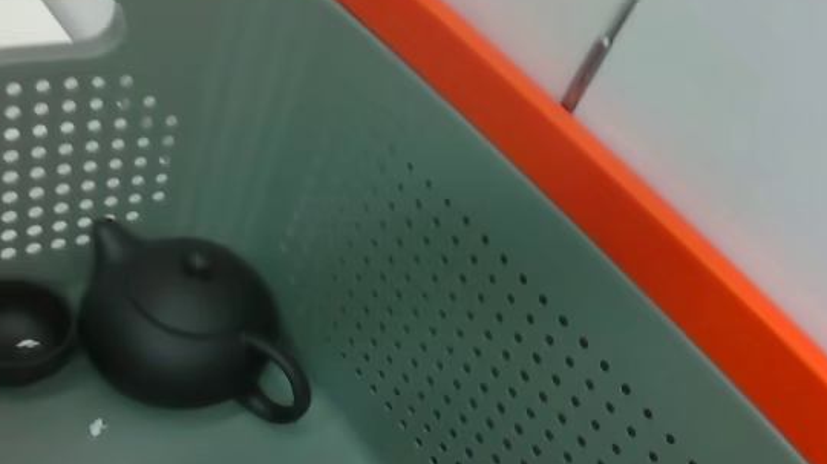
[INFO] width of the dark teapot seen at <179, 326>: 7.9 cm
